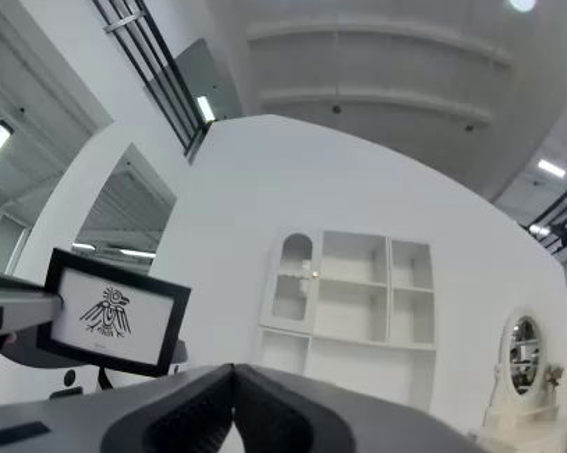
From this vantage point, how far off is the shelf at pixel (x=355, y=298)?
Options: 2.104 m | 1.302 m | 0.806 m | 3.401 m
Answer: 1.302 m
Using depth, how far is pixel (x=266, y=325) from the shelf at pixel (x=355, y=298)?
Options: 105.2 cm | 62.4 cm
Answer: 62.4 cm
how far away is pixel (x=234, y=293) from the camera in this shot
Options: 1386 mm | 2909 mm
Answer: 1386 mm
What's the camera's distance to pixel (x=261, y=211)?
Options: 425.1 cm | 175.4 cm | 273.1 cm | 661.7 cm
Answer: 175.4 cm
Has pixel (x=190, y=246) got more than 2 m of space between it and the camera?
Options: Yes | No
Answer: No
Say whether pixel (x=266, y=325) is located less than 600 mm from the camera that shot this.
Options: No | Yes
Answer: No
